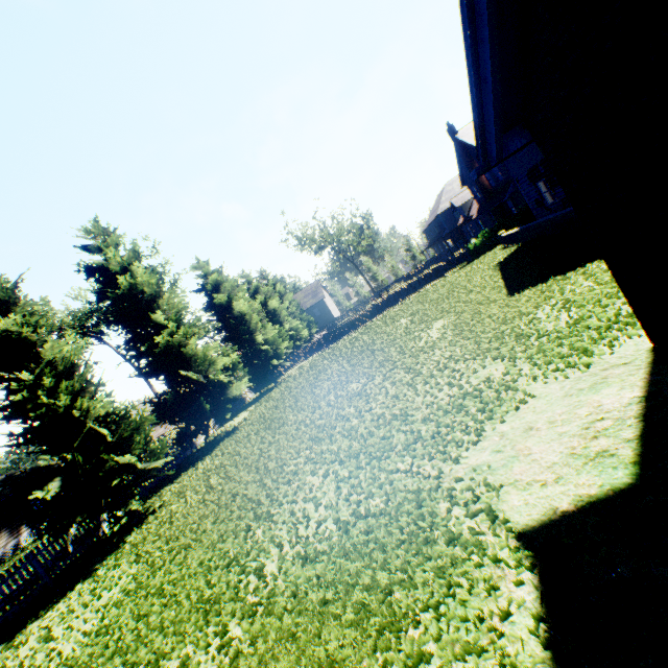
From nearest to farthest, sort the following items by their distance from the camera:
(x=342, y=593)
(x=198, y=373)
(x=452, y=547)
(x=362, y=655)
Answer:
(x=362, y=655)
(x=452, y=547)
(x=342, y=593)
(x=198, y=373)

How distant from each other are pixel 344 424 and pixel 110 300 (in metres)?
16.1

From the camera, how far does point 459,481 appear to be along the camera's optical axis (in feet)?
13.7

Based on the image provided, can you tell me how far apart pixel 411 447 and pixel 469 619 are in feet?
9.76

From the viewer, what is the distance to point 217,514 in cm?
798

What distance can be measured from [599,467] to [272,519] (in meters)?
5.09

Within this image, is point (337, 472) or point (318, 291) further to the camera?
point (318, 291)

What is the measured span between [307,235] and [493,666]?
63510 millimetres

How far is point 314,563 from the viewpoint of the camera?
14.0 ft

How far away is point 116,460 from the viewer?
11.1 m

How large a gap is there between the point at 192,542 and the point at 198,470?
23.2 feet

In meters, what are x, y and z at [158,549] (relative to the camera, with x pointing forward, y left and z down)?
(8.19, 4.31, 5.28)

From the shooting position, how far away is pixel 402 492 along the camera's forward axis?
455cm

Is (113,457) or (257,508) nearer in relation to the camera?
(257,508)

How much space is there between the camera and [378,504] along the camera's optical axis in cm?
465

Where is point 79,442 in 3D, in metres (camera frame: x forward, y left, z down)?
(11.34, 8.63, 3.67)

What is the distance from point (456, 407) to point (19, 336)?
1371 cm

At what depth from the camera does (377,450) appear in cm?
617

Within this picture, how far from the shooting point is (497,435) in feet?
15.0

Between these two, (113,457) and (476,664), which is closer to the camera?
(476,664)

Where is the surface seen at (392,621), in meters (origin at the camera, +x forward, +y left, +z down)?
(2.93, -0.52, 2.52)

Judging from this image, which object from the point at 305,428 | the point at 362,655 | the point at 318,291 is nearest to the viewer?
the point at 362,655

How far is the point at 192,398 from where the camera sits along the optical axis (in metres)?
18.3
